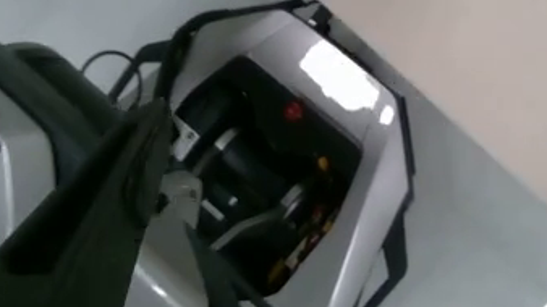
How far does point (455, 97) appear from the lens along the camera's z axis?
0.722 ft

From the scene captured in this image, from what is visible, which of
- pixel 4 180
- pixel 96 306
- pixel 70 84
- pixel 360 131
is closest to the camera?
pixel 96 306

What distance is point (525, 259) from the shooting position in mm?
1010

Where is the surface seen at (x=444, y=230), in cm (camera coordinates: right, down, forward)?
(35.6, 16.1, 107.0)

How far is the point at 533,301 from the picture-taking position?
3.372ft

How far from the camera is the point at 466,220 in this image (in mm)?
1041

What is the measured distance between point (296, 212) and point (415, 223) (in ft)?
0.831

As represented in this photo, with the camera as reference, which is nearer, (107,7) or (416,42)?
(416,42)

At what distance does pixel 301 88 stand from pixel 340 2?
2.225 feet

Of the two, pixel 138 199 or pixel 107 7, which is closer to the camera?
pixel 138 199

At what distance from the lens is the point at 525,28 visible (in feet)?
0.656

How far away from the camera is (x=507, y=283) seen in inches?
41.08

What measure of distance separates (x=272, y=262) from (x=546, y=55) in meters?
1.052

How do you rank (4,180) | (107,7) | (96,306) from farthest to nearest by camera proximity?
1. (107,7)
2. (4,180)
3. (96,306)

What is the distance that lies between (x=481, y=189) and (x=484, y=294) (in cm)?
23.6

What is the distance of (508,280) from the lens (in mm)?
1039

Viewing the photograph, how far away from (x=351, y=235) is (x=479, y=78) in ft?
2.681

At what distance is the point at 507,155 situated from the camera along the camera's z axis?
0.221 m

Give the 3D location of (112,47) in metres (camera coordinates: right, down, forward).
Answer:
(-0.363, -0.243, 1.247)

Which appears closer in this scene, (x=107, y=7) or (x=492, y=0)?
(x=492, y=0)

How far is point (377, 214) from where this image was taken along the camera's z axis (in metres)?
0.960

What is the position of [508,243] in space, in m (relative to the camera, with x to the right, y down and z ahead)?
(0.473, 0.182, 1.017)

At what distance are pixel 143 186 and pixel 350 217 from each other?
887 millimetres
